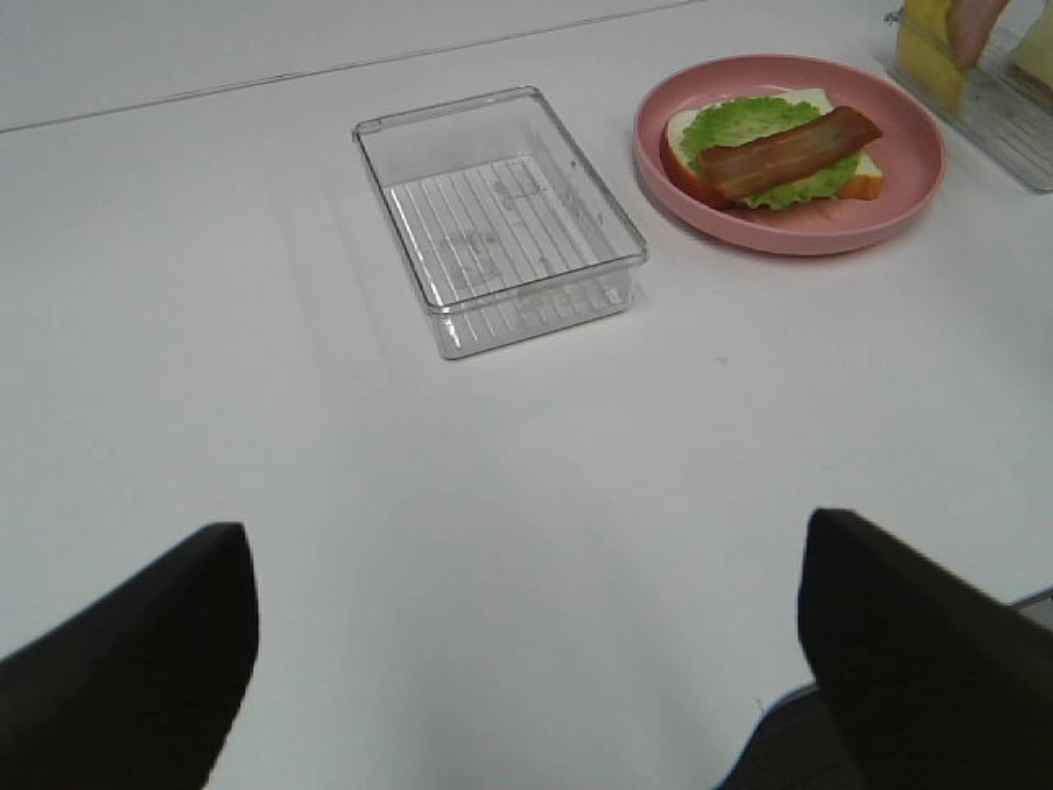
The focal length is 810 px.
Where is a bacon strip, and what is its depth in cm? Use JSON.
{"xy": [741, 171], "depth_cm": 53.1}
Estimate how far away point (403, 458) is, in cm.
42.7
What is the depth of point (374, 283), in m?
0.514
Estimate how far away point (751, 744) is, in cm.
34.2
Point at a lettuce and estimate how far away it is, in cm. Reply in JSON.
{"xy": [736, 122], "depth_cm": 57.8}
